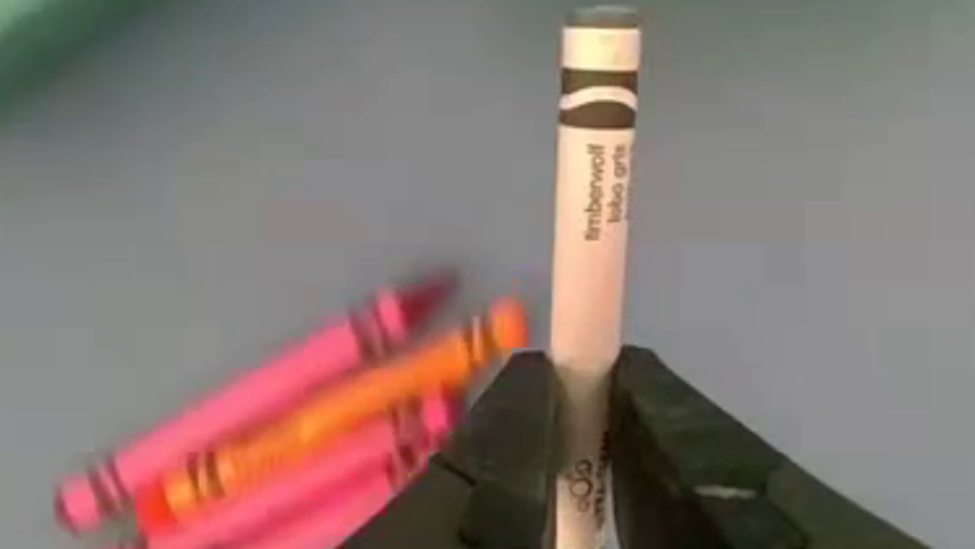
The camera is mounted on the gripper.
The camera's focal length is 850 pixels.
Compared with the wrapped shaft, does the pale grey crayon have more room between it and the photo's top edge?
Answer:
No
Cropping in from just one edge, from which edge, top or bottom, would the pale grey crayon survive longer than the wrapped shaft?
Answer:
Bottom
